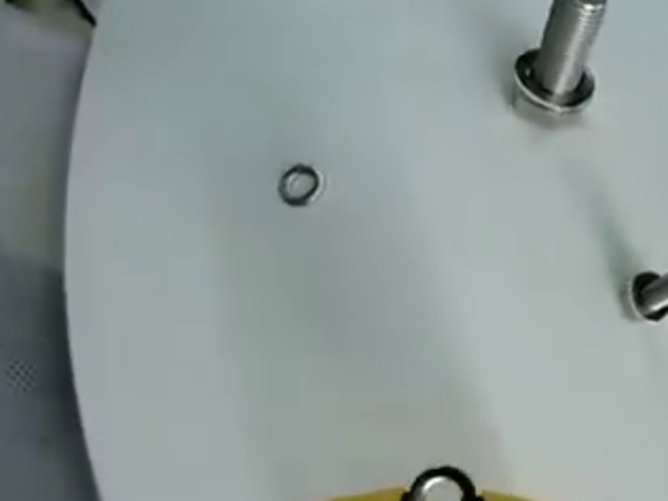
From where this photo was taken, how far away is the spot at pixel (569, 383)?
About 13.4 centimeters

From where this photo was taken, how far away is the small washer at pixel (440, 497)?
About 11.4 centimeters

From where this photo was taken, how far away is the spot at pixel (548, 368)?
About 13.8 centimeters

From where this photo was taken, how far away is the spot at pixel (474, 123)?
About 17.7 centimeters

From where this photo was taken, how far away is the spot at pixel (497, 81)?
About 18.3 centimeters

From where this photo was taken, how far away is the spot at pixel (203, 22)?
About 24.2 centimeters

